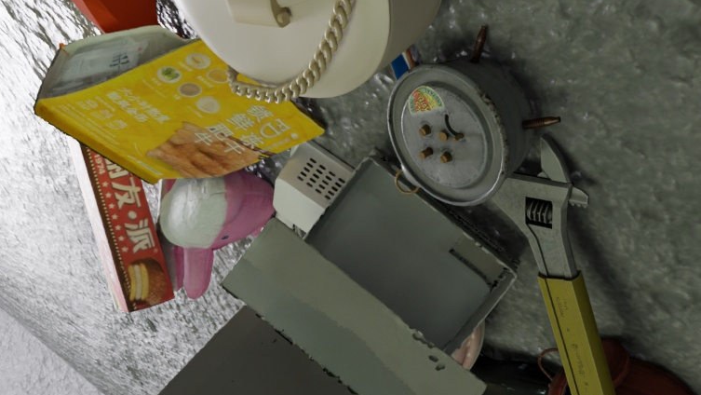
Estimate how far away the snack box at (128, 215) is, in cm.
102.2
